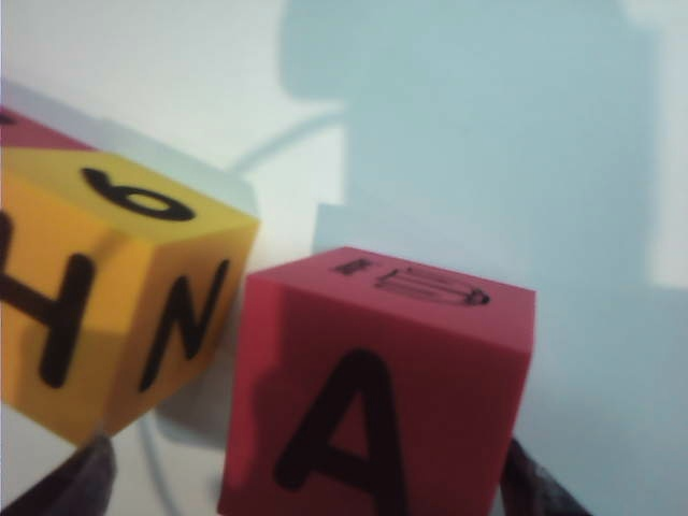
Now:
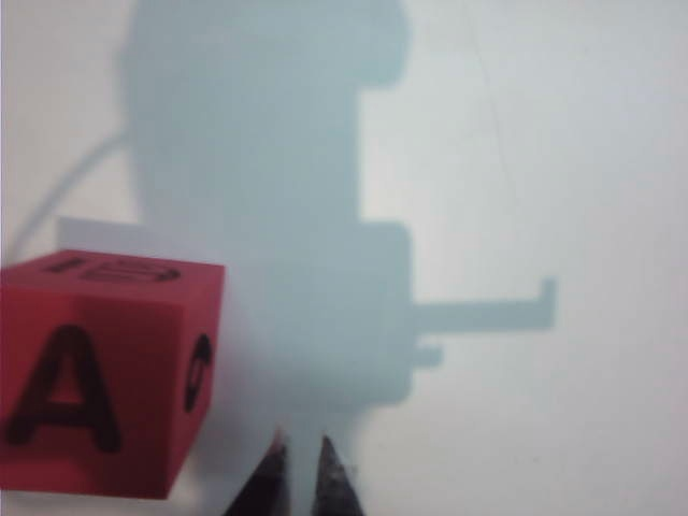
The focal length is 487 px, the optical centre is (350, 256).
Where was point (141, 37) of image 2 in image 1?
out of view
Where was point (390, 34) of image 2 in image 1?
out of view
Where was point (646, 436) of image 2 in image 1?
out of view
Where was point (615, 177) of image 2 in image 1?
out of view
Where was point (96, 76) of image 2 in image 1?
[392, 38]
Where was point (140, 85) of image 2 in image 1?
[444, 48]
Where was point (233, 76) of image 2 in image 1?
[570, 32]
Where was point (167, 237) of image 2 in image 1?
[449, 240]
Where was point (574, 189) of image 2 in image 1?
out of view
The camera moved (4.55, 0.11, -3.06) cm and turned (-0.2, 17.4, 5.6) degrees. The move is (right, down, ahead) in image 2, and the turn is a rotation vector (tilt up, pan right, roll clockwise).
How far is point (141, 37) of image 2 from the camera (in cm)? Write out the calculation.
In image 1: out of view, so can't triangulate
Depth ≈ 14.9 cm
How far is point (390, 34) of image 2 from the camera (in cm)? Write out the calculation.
In image 1: out of view, so can't triangulate
Depth ≈ 15.4 cm
